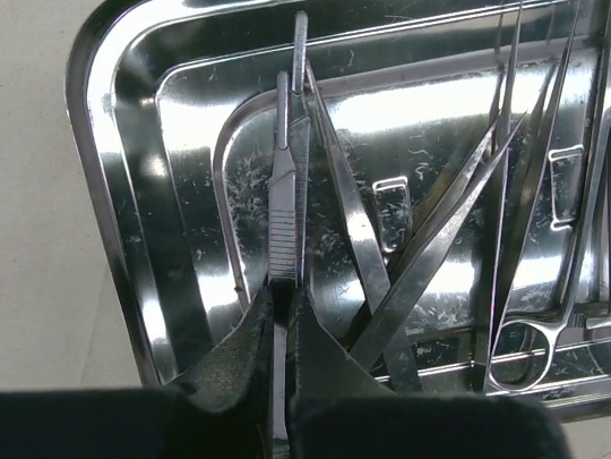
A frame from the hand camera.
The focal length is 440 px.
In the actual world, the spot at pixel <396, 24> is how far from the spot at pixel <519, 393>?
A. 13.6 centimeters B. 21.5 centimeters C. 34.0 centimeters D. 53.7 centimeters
A. 13.6 centimeters
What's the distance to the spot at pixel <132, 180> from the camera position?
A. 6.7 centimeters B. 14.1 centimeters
B. 14.1 centimeters
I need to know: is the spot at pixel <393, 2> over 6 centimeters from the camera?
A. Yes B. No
A. Yes
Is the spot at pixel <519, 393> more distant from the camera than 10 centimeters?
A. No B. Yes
B. Yes
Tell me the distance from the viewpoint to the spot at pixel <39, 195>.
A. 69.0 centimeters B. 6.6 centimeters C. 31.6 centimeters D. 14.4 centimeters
D. 14.4 centimeters
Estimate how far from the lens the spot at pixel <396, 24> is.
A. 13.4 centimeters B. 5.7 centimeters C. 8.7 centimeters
A. 13.4 centimeters
